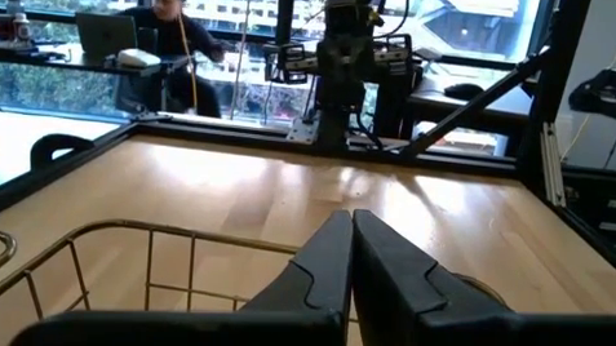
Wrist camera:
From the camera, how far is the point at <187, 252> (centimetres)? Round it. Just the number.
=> 45
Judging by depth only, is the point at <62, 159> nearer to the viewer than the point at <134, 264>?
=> Nope
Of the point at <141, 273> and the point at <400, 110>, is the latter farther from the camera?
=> Yep
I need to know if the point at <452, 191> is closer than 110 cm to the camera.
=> Yep
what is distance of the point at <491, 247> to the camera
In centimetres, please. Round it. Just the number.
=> 52
